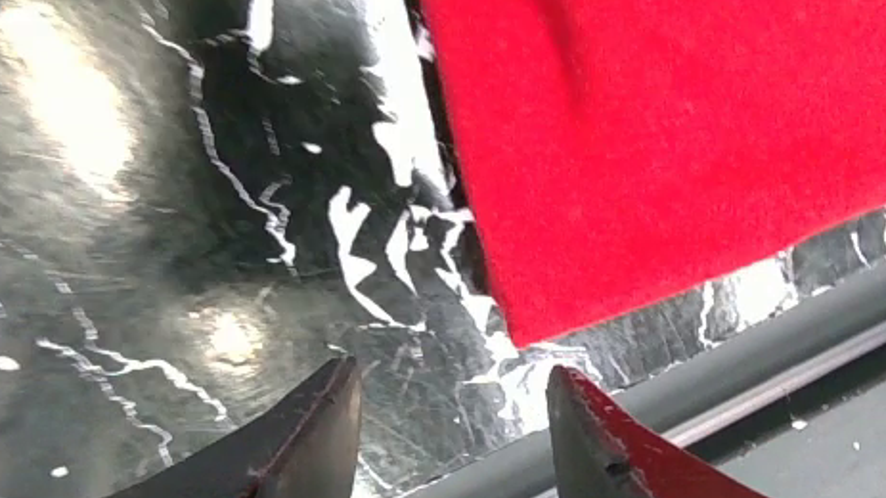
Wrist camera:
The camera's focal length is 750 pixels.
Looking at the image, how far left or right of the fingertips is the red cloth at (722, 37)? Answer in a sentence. It comes to 0.057 metres to the right.
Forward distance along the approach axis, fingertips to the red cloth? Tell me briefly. About 0.062 metres along the axis.
